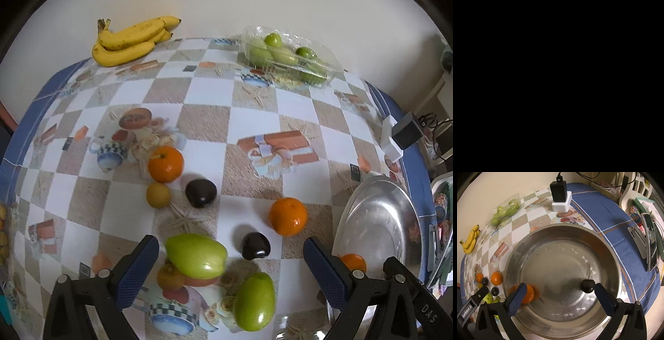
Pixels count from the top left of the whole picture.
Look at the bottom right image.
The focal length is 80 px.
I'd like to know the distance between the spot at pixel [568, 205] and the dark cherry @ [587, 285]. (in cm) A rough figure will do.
Roughly 22 cm.

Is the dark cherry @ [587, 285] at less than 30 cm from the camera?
Yes.

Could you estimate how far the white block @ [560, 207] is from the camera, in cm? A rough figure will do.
Roughly 20 cm.

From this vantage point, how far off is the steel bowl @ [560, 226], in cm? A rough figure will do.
Roughly 16 cm.

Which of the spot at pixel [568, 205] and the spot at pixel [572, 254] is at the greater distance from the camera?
The spot at pixel [568, 205].

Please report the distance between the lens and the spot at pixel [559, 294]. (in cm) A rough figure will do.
Roughly 15 cm.

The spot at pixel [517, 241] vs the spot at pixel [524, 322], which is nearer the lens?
The spot at pixel [524, 322].

